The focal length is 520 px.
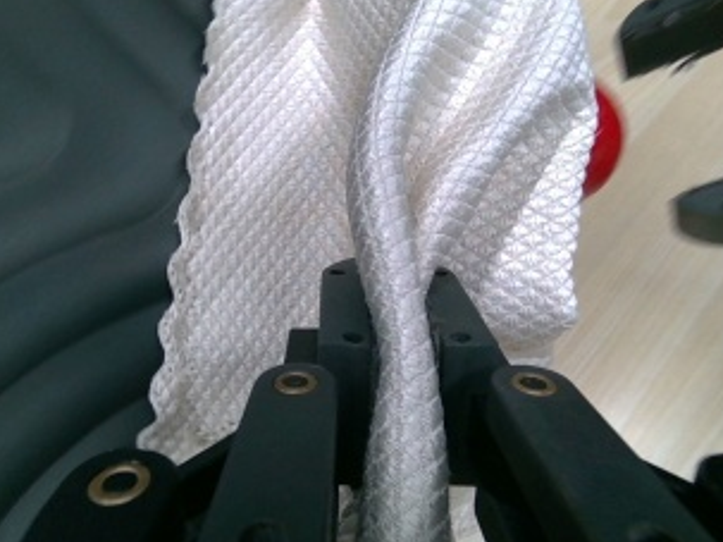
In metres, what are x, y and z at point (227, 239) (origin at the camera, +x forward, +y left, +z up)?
(0.157, 0.041, 0.009)

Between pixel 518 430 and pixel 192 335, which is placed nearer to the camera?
pixel 518 430

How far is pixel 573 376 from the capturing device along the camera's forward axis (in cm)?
24.9

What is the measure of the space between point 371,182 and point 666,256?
0.245 m

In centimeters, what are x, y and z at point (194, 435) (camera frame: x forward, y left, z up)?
(14.9, 4.9, -4.8)

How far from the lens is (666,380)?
252mm

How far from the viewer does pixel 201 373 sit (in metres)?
0.148

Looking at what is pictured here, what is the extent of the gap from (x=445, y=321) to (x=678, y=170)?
286 mm

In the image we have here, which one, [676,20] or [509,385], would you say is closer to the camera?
[509,385]

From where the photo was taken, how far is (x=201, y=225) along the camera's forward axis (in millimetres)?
159

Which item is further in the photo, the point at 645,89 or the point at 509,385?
the point at 645,89

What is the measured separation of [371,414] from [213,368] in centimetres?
8.0

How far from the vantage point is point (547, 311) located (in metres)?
0.126

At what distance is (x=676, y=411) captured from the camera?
246 millimetres

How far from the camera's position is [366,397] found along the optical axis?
82mm

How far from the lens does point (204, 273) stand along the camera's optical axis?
0.155 m

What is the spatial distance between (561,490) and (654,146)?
31.6cm
